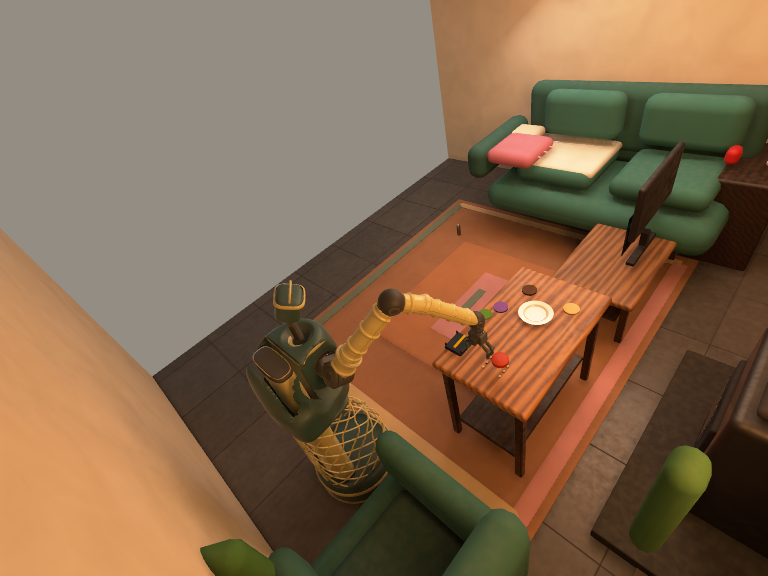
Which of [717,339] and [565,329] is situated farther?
[717,339]

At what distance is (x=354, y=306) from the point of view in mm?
4009

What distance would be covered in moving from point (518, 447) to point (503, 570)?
1064 millimetres

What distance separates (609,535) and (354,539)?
136.2cm

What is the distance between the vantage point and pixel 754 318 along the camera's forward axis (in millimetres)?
2974

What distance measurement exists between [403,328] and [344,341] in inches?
22.09

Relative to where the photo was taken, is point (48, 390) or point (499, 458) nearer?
point (48, 390)

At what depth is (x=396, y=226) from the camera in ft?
16.243

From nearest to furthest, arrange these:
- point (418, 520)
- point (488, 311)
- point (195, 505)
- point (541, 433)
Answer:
point (195, 505), point (418, 520), point (488, 311), point (541, 433)

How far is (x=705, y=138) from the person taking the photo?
3.103 m

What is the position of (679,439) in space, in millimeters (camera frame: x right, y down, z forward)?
(1781, 913, 2399)

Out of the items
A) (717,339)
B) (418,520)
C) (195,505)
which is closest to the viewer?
(195,505)

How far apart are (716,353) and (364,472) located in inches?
102.84

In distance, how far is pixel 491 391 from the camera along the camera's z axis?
208.9 centimetres

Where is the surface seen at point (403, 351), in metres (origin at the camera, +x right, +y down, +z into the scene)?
(0.169, 0.550, 3.448)

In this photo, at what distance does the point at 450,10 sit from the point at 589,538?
5.215 meters

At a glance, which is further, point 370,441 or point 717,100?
point 717,100

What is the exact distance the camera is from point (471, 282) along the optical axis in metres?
3.876

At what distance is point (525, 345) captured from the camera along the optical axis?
2253 mm

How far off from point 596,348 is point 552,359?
116.3cm

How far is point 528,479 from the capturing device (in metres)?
2.484

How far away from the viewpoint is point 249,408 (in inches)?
133.29

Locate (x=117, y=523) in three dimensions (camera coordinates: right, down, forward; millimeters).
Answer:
(-670, 592, 1000)
